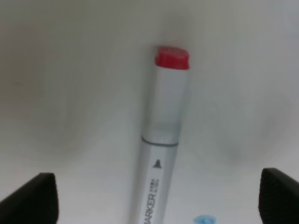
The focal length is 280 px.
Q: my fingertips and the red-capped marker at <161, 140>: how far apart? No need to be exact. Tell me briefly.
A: approx 0.02 metres
